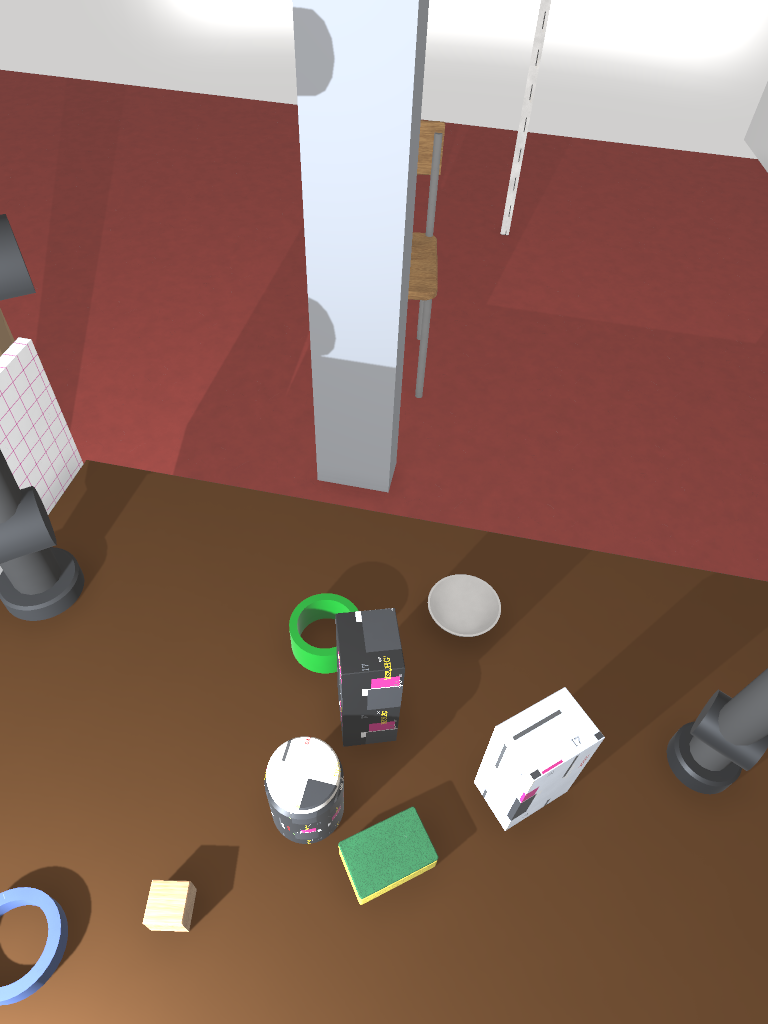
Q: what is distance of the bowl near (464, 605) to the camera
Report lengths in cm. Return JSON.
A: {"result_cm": 100.4}
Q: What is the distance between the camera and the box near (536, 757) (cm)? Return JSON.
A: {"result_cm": 69.6}
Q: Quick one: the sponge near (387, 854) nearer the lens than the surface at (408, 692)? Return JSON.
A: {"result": true}
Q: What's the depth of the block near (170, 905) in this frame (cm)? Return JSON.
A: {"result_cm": 70.9}
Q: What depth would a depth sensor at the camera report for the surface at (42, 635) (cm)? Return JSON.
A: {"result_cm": 95.1}
